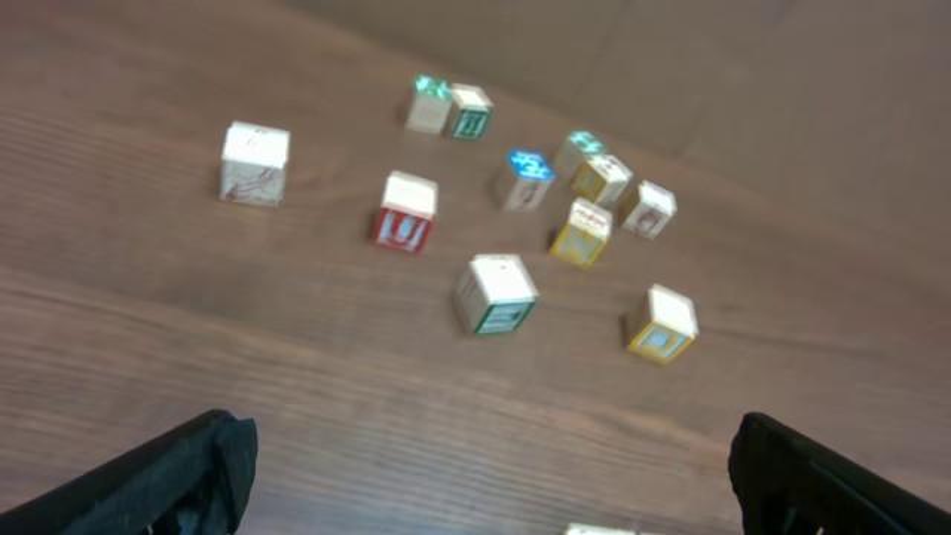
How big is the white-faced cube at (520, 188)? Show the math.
Real span ≈ 4.7 cm
Edge pixels: (510, 209), (538, 154)
Apparent span = √((538 − 510)² + (209 − 154)²) = 62 px
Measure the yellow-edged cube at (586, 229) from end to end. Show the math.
Real span ≈ 4.4 cm
Edge pixels: (571, 261), (597, 206)
Apparent span = √((597 − 571)² + (261 − 206)²) = 61 px
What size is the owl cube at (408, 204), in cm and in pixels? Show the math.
Real span ≈ 4.4 cm
Edge pixels: (398, 248), (416, 176)
Apparent span = √((416 − 398)² + (248 − 176)²) = 74 px
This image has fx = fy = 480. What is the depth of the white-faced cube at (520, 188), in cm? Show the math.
Distance = focal length × real span / apparent span = 480 × 4.7 / 62 = 36.4 cm
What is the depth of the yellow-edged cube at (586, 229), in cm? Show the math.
Distance = focal length × real span / apparent span = 480 × 4.4 / 61 = 34.6 cm
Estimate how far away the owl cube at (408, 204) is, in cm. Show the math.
Distance = focal length × real span / apparent span = 480 × 4.4 / 74 = 28.5 cm
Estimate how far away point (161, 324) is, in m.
0.201
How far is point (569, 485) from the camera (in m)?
0.220
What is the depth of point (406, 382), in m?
0.226
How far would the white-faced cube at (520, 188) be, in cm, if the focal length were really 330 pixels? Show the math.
Distance = focal length × real span / apparent span = 330 × 4.7 / 62 = 25.0 cm
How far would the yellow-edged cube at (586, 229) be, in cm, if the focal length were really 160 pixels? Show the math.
Distance = focal length × real span / apparent span = 160 × 4.4 / 61 = 11.5 cm
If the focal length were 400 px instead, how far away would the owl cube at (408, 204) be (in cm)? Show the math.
Distance = focal length × real span / apparent span = 400 × 4.4 / 74 = 23.8 cm
